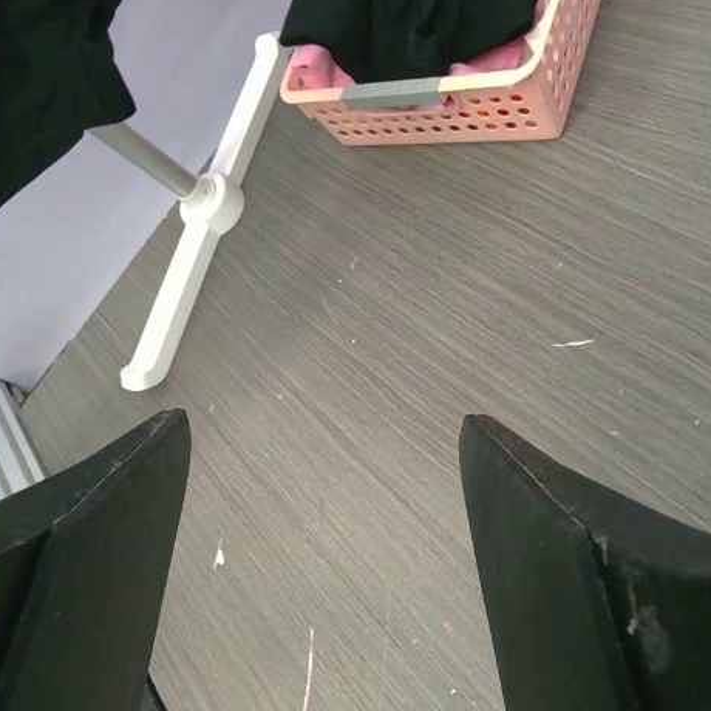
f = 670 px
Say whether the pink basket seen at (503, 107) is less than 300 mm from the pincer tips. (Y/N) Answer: N
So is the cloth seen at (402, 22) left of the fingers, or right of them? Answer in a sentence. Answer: From the hand's current position, the cloth seen at (402, 22) is to the right.
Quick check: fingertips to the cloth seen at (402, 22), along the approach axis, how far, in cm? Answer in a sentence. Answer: Moving straight along its axis, the tool tip reaches the level of the cloth seen at (402, 22) after 41.2 cm.
